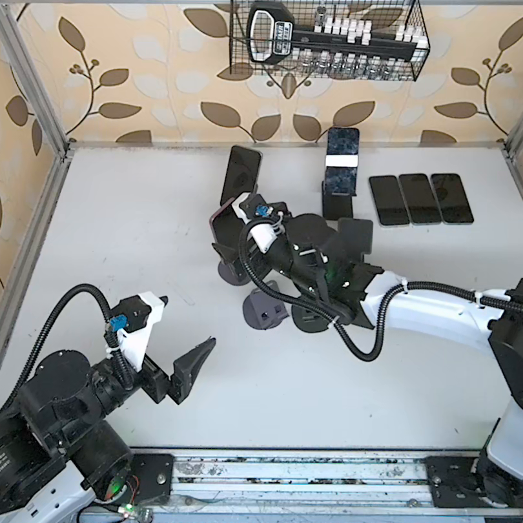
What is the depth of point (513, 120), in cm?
120.1
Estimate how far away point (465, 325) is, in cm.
50.9
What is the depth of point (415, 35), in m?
0.835
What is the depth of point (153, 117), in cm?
120.3
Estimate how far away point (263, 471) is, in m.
0.766
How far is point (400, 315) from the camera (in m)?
0.587
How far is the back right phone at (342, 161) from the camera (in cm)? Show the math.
Physical size ≈ 15.4 cm
Edges: (340, 196), (344, 126)
Size in the image = √((344 - 340)² + (196 - 126)²) = 70 px
Focal length ≈ 480 px
Depth = focal length · physical size / size in the image = 480 · 15.4 / 70 = 105.6 cm
